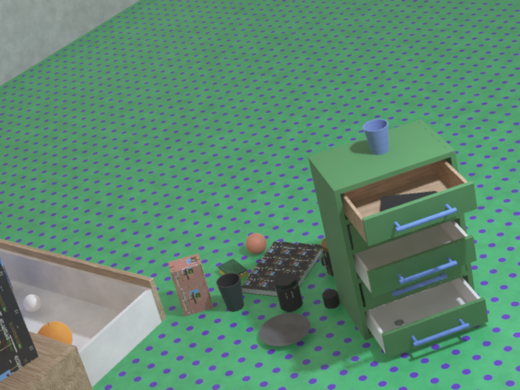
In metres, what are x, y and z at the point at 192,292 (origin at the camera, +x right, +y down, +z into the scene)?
(-0.196, 0.284, 3.108)

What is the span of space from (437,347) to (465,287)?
0.631 ft

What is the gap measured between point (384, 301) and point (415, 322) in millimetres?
111

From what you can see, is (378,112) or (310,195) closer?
(310,195)

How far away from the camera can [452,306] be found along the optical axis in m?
2.88

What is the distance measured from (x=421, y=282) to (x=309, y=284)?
1.418ft

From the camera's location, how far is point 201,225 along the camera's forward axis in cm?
357.7

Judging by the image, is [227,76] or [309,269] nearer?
[309,269]

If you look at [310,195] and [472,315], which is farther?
[310,195]

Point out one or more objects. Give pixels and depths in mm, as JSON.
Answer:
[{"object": "cylinder", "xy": [331, 298], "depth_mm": 3001}, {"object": "sponge", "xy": [233, 268], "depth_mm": 3261}]

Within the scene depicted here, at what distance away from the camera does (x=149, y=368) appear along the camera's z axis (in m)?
2.96

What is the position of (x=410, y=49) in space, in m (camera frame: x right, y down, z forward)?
(0.632, -0.609, 4.451)

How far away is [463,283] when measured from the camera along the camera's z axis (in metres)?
2.87

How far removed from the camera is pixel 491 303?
9.473 feet

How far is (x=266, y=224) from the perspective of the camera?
349.2cm

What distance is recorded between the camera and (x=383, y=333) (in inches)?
107.52

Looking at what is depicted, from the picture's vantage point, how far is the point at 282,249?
330.4 centimetres

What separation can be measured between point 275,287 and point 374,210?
47.7 centimetres
